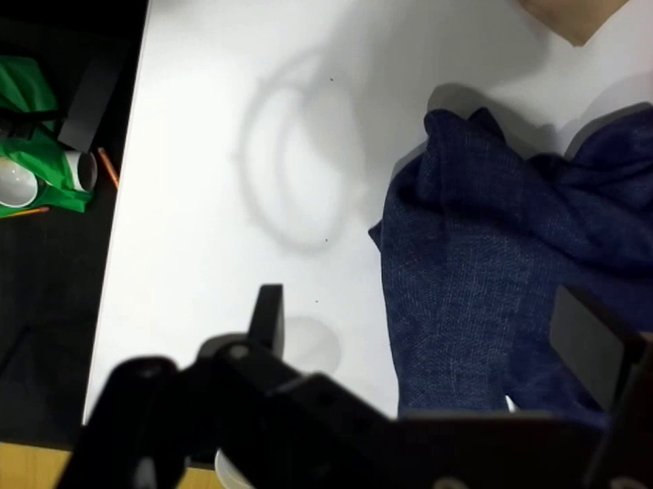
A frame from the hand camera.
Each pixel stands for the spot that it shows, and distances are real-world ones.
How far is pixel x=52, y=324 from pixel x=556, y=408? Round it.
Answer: Measured point to point, pixel x=52, y=324 and pixel x=556, y=408 are 129 cm apart.
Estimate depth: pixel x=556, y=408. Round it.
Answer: The image puts pixel x=556, y=408 at a depth of 55 cm.
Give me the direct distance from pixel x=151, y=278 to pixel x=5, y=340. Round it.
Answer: The vector from pixel x=151, y=278 to pixel x=5, y=340 has a length of 111 cm.
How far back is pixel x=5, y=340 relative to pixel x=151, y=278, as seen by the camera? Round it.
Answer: The depth of pixel x=5, y=340 minus the depth of pixel x=151, y=278 comes out to 84 cm.
